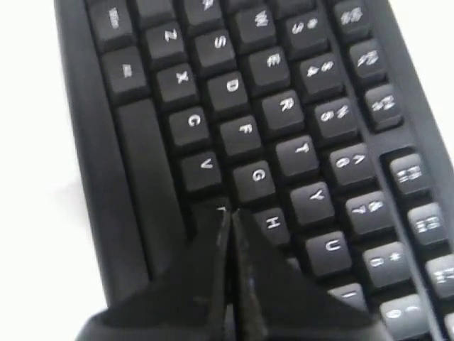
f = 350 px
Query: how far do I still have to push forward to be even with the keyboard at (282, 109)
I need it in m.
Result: approximately 0.035 m
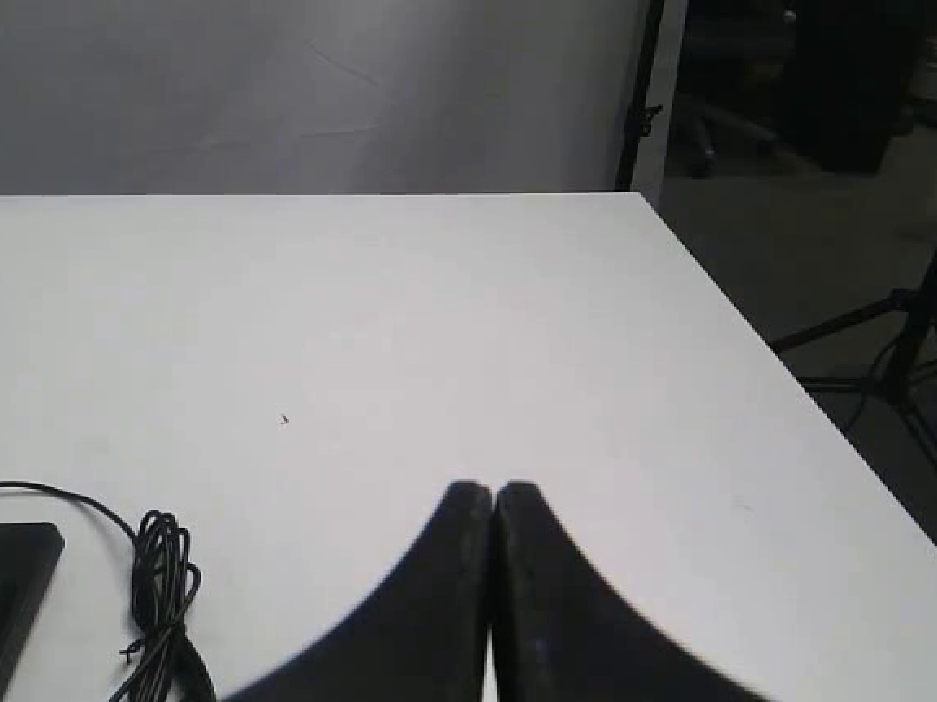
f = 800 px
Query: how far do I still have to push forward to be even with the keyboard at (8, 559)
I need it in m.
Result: approximately 0.158 m
